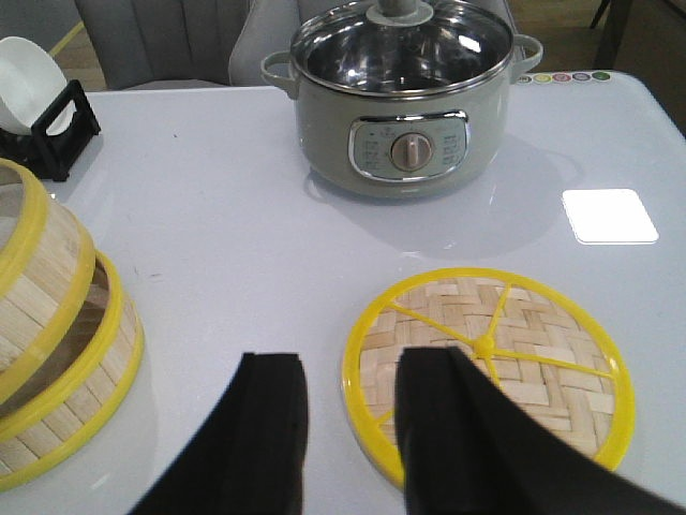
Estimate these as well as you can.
The distance between the lens and the spot at pixel x=110, y=194 is 25 inches.
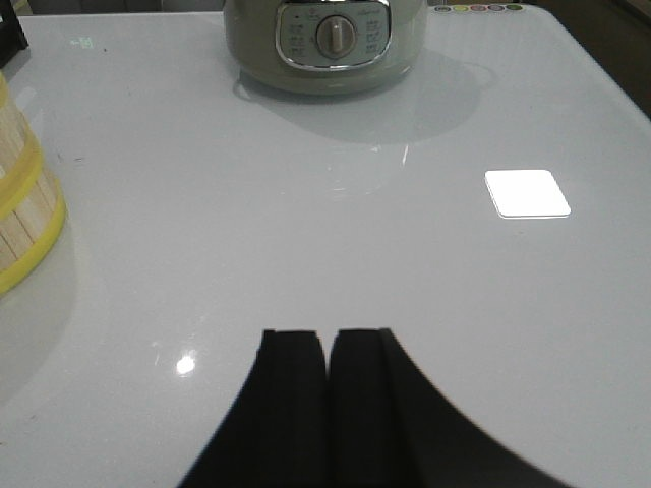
The distance between the lens and the spot at pixel x=410, y=431 is 3 inches.
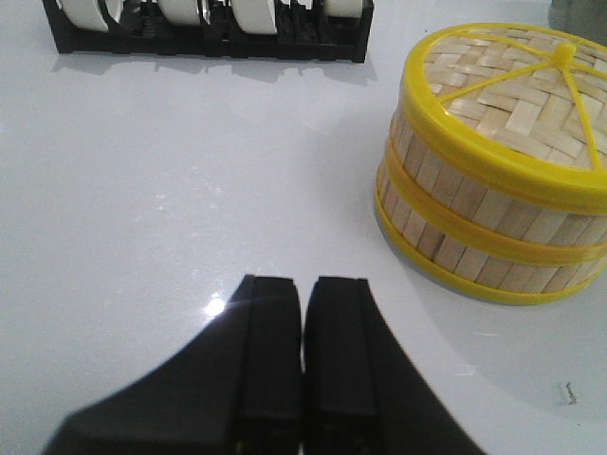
The distance between the lens and the spot at pixel x=72, y=27 is 23 inches.
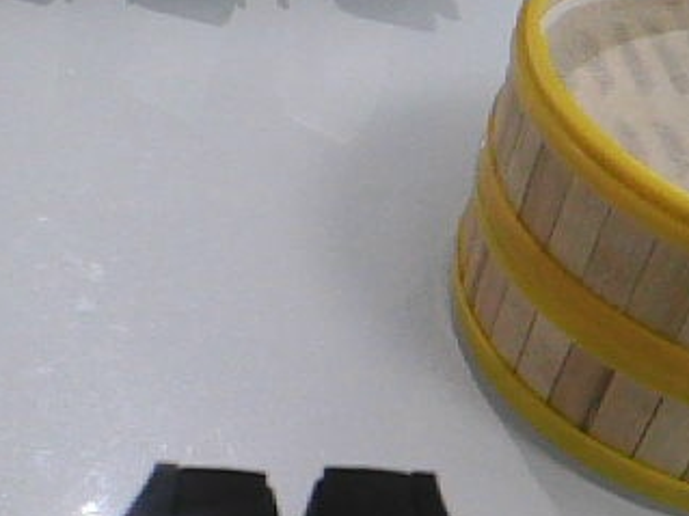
The distance between the lens and the spot at pixel x=500, y=381 is 16 inches.
